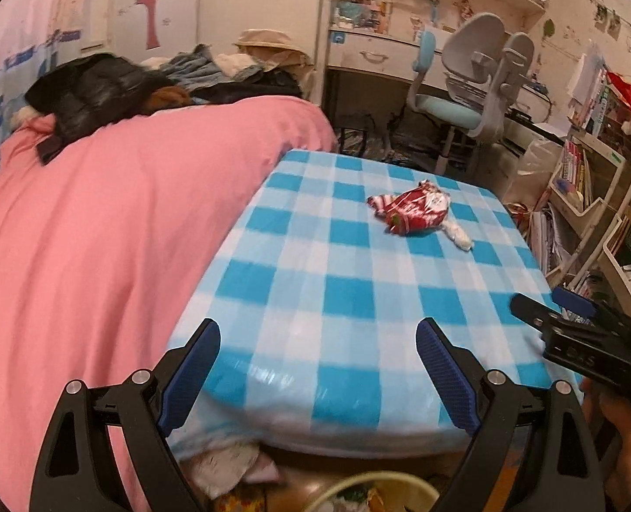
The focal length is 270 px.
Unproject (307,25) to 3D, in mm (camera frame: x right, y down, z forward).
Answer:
(-35, -1003, 850)

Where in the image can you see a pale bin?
(362, 506)

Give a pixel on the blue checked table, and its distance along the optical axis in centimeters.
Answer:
[345, 297], 28.3 centimeters

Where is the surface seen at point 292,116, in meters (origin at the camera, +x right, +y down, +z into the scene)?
(-0.063, -0.382, 0.662)

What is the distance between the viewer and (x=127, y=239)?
249 mm

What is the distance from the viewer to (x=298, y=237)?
13.69 inches

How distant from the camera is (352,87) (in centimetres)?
149.6

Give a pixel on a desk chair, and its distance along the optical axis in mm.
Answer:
[471,96], 746 mm

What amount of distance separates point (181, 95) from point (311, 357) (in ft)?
3.045

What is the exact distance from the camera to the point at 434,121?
148.0 cm

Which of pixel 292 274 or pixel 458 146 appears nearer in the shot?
pixel 292 274

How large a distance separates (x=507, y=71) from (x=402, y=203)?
75.0cm

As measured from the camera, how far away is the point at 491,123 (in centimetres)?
70.5

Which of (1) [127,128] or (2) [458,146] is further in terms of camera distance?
(2) [458,146]

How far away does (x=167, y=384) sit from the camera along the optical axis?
67 mm

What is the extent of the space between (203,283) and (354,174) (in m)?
0.352

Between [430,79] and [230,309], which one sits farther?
[430,79]

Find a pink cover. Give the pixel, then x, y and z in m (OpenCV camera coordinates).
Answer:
(101, 236), at (-0.249, -0.021, 0.239)

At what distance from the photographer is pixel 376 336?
247 mm

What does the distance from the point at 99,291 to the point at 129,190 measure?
0.563ft

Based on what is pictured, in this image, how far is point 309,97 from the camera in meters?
1.058
